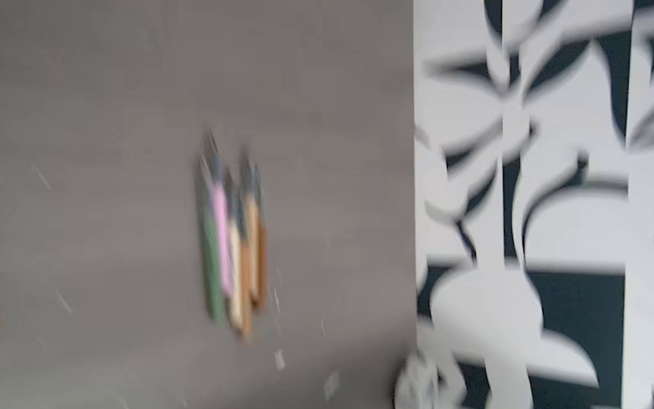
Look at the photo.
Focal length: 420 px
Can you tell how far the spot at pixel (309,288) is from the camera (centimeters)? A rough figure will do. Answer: 47 cm.
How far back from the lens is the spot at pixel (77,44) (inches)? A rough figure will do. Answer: 10 in.
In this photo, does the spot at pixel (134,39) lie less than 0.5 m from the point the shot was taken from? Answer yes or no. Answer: Yes.
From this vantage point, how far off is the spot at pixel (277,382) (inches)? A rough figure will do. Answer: 16 in.
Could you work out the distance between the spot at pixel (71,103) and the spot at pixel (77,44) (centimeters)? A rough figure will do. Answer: 4 cm.
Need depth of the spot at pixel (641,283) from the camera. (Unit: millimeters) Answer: 627 mm.
